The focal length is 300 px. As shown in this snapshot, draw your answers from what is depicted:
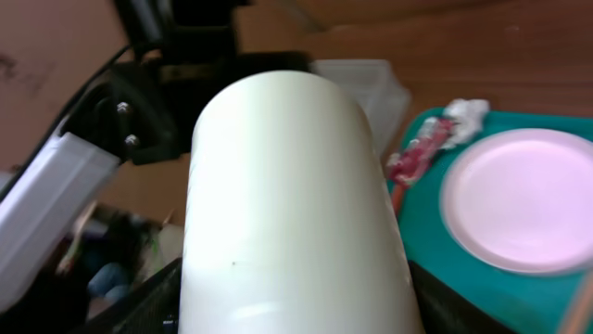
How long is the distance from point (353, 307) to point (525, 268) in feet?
1.304

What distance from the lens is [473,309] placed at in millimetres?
63

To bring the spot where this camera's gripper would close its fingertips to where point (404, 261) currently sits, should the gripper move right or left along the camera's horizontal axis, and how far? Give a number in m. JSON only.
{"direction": "right", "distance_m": 0.031}

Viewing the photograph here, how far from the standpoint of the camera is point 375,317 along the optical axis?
65mm

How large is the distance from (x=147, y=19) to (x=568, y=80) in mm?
524

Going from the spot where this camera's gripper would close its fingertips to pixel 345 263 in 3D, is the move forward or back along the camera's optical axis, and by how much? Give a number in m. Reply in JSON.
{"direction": "back", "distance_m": 0.027}

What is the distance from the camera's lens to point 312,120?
0.289 ft

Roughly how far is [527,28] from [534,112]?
16.2 cm

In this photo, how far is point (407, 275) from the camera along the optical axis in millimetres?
79

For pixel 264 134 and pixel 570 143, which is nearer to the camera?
pixel 264 134

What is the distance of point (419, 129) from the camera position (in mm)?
531

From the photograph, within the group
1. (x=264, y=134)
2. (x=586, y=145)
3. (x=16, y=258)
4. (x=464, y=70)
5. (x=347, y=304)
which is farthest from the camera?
(x=464, y=70)

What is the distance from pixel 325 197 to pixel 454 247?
42.6 centimetres

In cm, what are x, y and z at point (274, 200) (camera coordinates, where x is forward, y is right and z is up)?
(7.3, -0.5, -0.9)

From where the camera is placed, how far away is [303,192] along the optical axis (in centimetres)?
7.4

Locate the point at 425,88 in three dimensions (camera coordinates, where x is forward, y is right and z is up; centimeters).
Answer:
(57.7, 25.4, 14.8)

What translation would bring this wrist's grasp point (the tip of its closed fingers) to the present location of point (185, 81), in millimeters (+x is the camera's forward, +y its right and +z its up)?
(123, -78, 96)

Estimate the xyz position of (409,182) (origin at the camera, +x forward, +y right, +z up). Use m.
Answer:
(0.507, 0.195, -0.028)

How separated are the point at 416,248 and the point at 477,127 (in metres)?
0.202

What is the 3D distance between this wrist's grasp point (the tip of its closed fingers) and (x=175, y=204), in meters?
0.973

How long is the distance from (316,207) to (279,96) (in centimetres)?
3.7

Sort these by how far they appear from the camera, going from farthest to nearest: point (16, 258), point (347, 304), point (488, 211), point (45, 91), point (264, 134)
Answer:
point (45, 91) > point (488, 211) > point (16, 258) > point (264, 134) > point (347, 304)

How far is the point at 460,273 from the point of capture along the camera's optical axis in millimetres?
406

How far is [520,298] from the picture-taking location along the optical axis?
0.351 m

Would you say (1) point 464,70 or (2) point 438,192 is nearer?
(2) point 438,192

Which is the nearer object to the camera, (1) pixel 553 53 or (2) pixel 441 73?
(1) pixel 553 53

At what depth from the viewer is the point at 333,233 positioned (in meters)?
0.071
